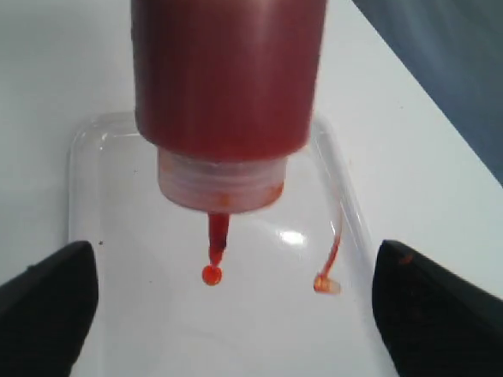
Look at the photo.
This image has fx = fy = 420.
Question: Could you tell me the side and height adjustment to line the gripper up with the bottle at (x=229, y=63)?
Answer: left: 1 millimetre, up: 62 millimetres

Question: In the direction the fingers point, how far is the bottle at (x=229, y=63) ahead of the jaws?
Answer: roughly 19 millimetres

